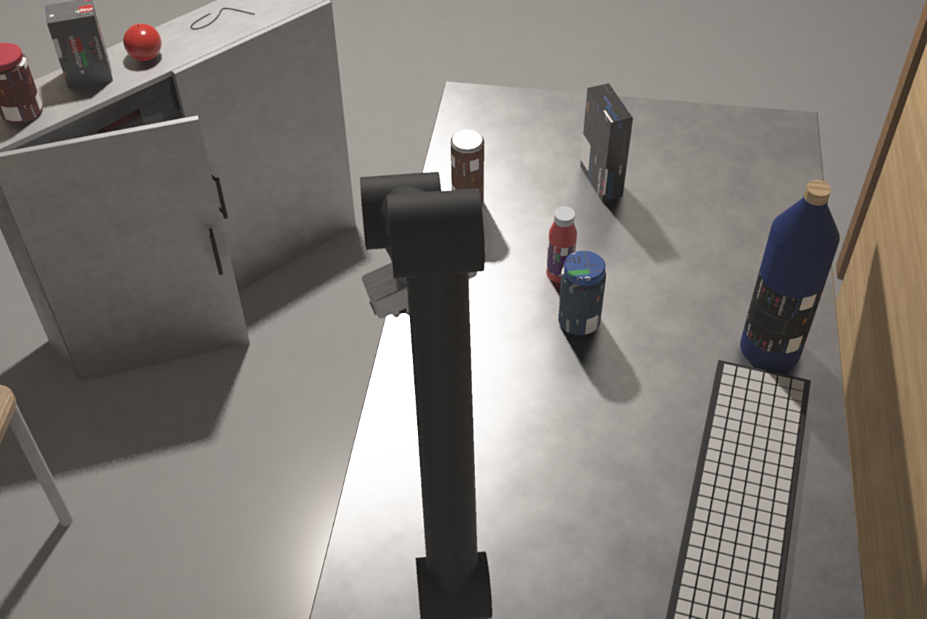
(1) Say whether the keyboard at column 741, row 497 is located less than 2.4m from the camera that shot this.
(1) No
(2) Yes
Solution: 2
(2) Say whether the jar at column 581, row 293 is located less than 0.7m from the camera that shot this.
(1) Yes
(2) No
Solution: 2
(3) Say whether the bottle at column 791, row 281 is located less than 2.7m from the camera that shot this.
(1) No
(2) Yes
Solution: 2
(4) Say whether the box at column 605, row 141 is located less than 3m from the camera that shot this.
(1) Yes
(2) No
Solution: 1
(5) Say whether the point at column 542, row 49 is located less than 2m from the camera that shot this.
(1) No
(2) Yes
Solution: 1
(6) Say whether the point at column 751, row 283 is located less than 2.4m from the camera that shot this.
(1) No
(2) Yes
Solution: 2
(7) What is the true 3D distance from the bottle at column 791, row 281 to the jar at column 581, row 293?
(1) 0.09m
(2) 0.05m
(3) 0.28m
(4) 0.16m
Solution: 3
